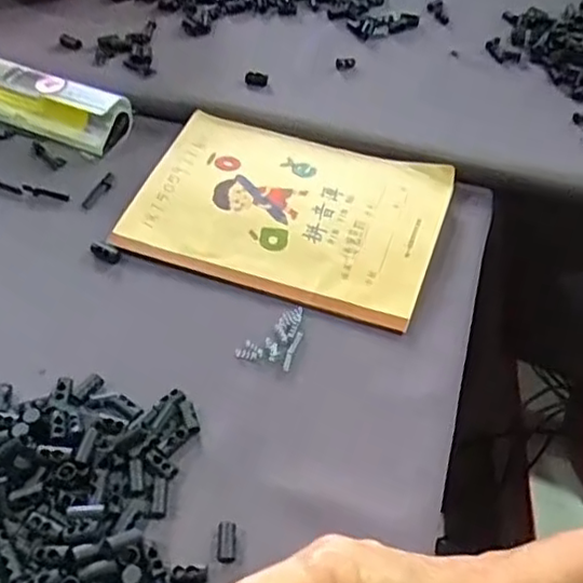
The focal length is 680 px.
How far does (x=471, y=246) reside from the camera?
468mm

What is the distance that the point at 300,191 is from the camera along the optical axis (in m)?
0.484

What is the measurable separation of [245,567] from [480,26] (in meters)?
0.520

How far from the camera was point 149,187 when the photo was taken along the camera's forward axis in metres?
0.489

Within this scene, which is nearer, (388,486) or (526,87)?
(388,486)

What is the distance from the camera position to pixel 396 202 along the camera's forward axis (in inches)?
19.04

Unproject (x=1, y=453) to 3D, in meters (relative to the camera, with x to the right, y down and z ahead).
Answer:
(-0.149, 0.084, 0.352)

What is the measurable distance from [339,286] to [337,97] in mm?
189

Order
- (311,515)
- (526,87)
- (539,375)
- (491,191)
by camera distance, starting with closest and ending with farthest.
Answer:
(311,515) < (491,191) < (526,87) < (539,375)

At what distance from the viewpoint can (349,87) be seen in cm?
56.1

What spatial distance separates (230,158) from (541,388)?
0.530 meters

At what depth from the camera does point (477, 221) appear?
0.485m

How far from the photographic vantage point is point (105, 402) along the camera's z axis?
38.6 cm

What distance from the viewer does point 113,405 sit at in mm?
384

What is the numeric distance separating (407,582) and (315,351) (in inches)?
6.79

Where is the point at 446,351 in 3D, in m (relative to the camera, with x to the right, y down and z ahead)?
(0.094, 0.036, 0.412)

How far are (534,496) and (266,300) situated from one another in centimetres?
49.8

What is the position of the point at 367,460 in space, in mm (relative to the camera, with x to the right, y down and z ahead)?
(40, 89, 356)

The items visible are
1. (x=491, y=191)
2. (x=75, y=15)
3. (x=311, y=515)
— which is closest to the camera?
(x=311, y=515)

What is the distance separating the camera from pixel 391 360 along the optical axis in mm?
409

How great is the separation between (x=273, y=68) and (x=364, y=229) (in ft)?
0.626

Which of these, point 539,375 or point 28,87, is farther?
point 539,375
